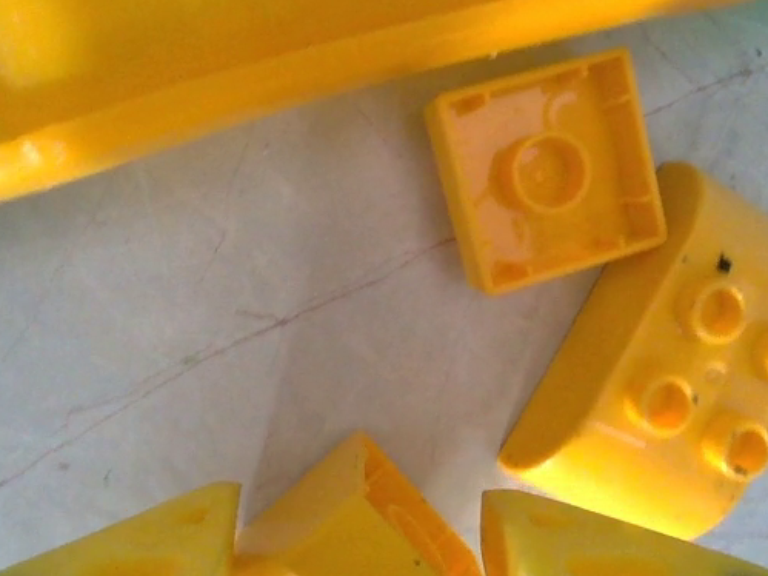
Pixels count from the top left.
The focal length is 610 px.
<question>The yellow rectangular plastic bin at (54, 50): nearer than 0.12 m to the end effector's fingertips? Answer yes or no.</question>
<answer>yes</answer>
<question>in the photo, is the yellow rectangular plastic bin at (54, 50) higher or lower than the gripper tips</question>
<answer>higher</answer>
